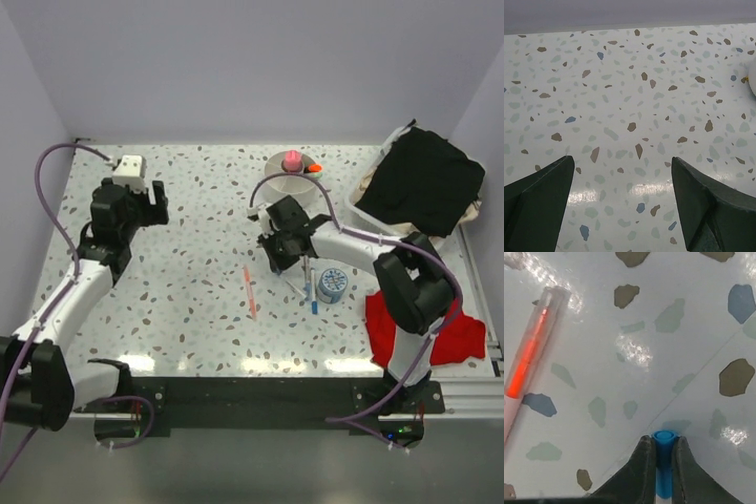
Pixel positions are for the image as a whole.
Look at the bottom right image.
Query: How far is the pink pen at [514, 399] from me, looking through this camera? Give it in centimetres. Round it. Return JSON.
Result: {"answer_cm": 16}
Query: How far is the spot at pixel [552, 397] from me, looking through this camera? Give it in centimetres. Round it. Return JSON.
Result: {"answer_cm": 16}
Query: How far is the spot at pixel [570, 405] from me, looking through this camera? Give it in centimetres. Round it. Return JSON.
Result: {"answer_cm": 16}
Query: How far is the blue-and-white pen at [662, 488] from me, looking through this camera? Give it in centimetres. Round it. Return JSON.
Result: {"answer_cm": 15}
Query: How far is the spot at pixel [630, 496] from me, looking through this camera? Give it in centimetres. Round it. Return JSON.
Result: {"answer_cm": 8}
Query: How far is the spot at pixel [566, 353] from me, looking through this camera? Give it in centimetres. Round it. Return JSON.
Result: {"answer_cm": 16}
